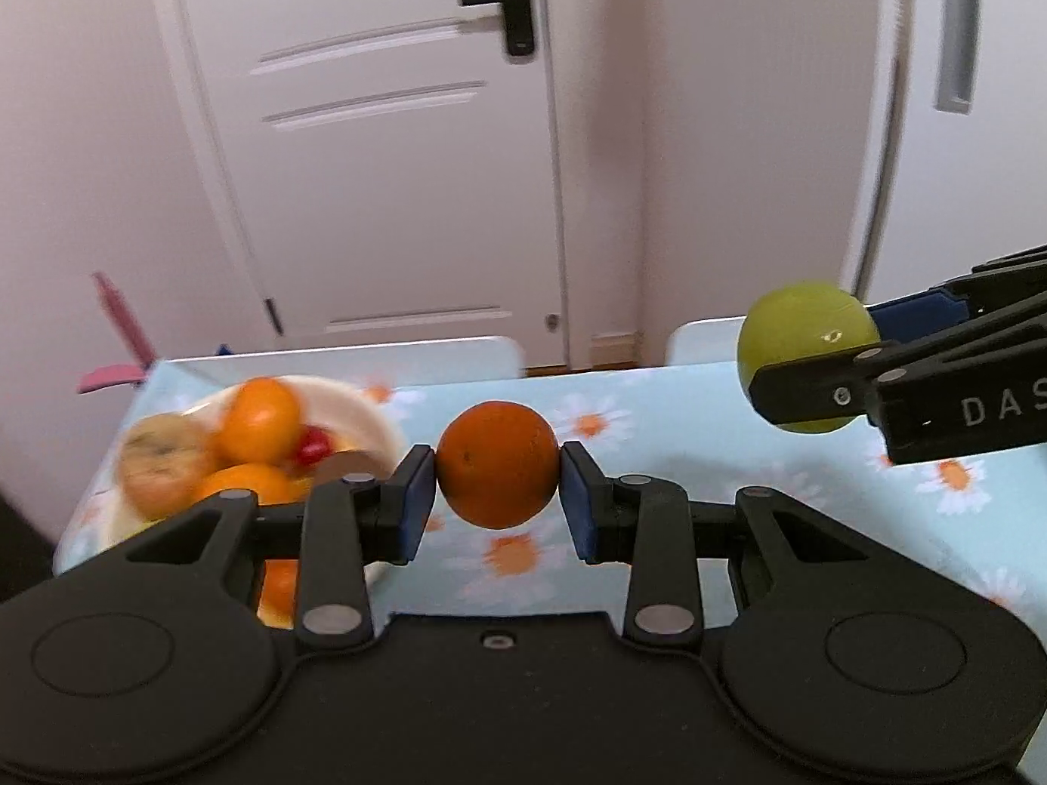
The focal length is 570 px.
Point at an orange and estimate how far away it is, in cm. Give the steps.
Pixel: (495, 455)
Endpoints: (497, 401), (497, 528)
Apparent size = 528 - 401 = 127 px
True size ≈ 3.3 cm
Distance = focal length * true size / apparent size = 570 * 3.3 / 127 = 14.8 cm
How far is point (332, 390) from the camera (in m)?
0.35
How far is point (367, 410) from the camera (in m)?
0.34
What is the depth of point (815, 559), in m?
0.08
